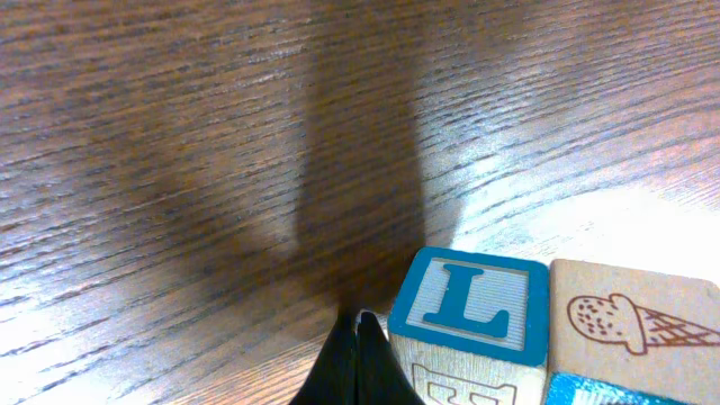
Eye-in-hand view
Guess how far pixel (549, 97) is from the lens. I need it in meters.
0.095 meters
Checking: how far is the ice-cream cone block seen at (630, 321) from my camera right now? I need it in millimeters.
71 millimeters
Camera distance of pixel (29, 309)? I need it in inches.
2.5 inches
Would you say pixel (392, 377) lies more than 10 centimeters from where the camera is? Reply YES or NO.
NO
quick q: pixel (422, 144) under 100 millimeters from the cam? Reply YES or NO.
YES
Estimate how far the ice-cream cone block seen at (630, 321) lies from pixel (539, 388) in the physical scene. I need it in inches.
0.9 inches
